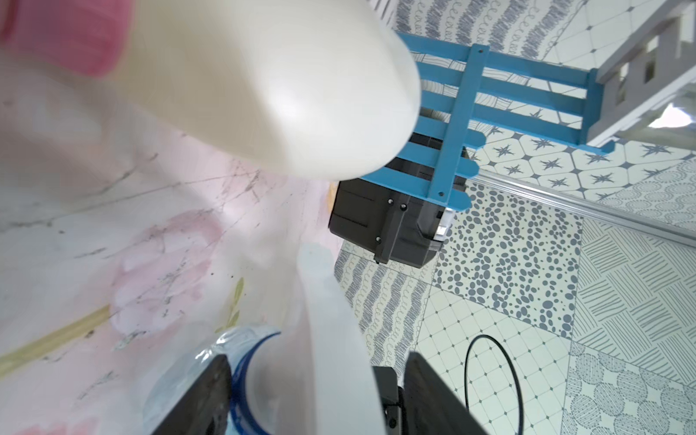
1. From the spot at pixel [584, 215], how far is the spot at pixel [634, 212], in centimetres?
10.2
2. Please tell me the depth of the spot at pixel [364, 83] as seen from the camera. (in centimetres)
10.0
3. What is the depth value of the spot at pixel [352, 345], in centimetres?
6.3
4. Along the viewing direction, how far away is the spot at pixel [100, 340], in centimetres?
11.2
